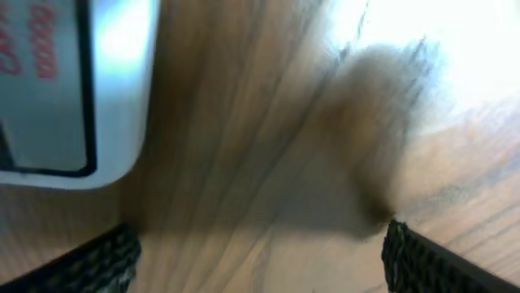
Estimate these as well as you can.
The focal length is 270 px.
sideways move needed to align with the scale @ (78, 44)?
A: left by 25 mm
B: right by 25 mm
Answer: A
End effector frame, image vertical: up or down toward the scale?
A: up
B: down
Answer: A
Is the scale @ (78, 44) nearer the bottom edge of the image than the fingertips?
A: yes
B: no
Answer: B
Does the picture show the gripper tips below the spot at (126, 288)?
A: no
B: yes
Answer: A
